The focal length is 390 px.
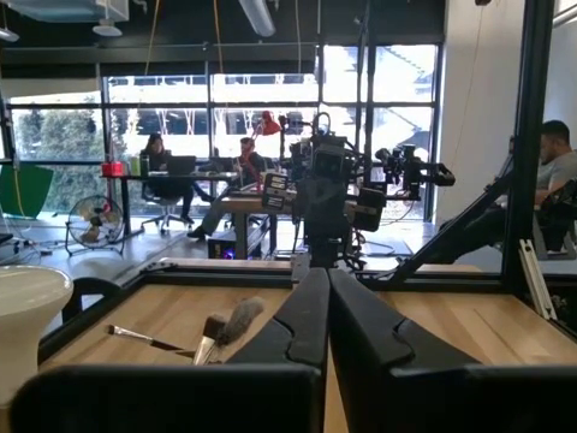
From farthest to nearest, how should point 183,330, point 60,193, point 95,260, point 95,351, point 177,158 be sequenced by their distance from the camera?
point 60,193 → point 177,158 → point 95,260 → point 183,330 → point 95,351

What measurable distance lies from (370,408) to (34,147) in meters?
5.250

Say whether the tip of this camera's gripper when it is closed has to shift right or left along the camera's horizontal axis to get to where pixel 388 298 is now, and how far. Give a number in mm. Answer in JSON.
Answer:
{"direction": "right", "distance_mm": 171}

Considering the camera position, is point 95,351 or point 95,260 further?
point 95,260

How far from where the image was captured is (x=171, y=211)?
14.380ft

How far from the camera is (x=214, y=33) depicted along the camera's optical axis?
4.177 metres

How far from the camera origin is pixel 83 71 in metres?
4.300

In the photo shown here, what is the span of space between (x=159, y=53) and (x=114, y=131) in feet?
3.243

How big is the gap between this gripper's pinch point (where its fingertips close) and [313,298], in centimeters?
2.6

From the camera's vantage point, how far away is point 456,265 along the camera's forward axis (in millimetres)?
838

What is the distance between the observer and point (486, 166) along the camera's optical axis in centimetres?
388.3

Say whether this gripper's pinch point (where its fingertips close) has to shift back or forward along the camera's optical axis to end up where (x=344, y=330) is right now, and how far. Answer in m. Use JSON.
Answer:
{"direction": "back", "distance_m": 0.026}

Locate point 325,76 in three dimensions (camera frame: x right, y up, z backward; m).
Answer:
(0.387, 1.472, -4.095)

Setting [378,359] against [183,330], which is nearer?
[378,359]

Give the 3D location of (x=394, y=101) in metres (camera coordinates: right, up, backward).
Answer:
(1.107, 1.193, -4.035)

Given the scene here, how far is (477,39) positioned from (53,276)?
440.5 cm

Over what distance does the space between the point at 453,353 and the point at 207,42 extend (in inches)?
181.92

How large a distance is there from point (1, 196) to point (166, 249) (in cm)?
183.4

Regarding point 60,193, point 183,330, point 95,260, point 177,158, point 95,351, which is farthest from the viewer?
point 60,193

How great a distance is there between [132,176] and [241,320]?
4.037 meters

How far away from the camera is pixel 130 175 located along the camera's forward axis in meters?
4.069

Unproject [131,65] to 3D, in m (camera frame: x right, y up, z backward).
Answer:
(-1.713, 1.649, -4.268)

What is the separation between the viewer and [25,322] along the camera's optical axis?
279 mm

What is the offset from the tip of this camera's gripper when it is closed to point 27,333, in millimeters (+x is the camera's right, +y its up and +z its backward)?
(-205, -66, -177)

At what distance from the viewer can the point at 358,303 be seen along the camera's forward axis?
0.082m

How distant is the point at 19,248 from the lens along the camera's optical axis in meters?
3.888

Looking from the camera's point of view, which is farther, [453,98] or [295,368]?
[453,98]
